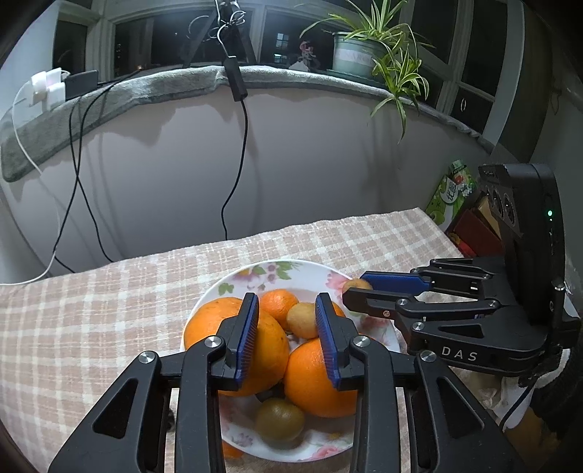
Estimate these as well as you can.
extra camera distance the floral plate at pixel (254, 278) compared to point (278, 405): 8.9 centimeters
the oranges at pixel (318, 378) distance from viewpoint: 11.8 centimeters
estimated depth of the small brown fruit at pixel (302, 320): 14.9 centimeters
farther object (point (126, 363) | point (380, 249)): Point (380, 249)
